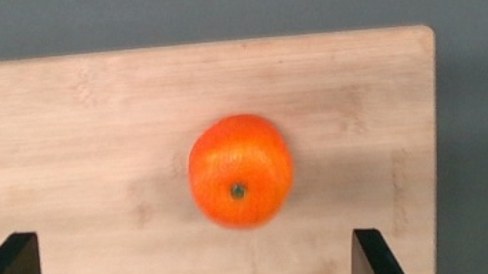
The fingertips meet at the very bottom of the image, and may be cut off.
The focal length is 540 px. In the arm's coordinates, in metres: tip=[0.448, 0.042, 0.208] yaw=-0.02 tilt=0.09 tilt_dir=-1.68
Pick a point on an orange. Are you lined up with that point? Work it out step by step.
Orange: at (241, 160)
Where the gripper would land: (219, 100)
Gap right in the image ≈ 0.014 m
Gap up in the image ≈ -0.025 m
Image right, in the arm's axes = (cos(yaw), sin(yaw)) = (cos(-0.02), sin(-0.02)) = (1.000, -0.020)
Image up, in the arm's axes = (-sin(yaw), cos(yaw)) = (0.020, 1.000)
Move = gap right * image right + gap up * image up = 0.014 * (1.000, -0.020) + (-0.025) * (0.020, 1.000) = (0.013, -0.025) m
Goal = tip + move = (0.448, 0.042) + (0.013, -0.025) = (0.461, 0.017) m
Length of the move = sqrt(0.013^2 + (-0.025)^2) = 0.028 m
Lined up (within 0.02 m)? 0.028 >= 0.02, so no
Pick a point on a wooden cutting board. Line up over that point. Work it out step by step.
Wooden cutting board: at (79, 141)
Where the gripper would land: (219, 100)
Gap right in the image ≈ -0.098 m
Gap up in the image ≈ -0.028 m
Image right, in the arm's axes = (cos(yaw), sin(yaw)) = (cos(-0.02), sin(-0.02)) = (1.000, -0.020)
Image up, in the arm's axes = (-sin(yaw), cos(yaw)) = (0.020, 1.000)
Move = gap right * image right + gap up * image up = -0.098 * (1.000, -0.020) + (-0.028) * (0.020, 1.000) = (-0.099, -0.026) m
Goal = tip + move = (0.448, 0.042) + (-0.099, -0.026) = (0.349, 0.016) m
Length of the move = sqrt((-0.099)^2 + (-0.026)^2) = 0.102 m
Lined up before moving (within 0.02 m)? 0.102 >= 0.02, so no
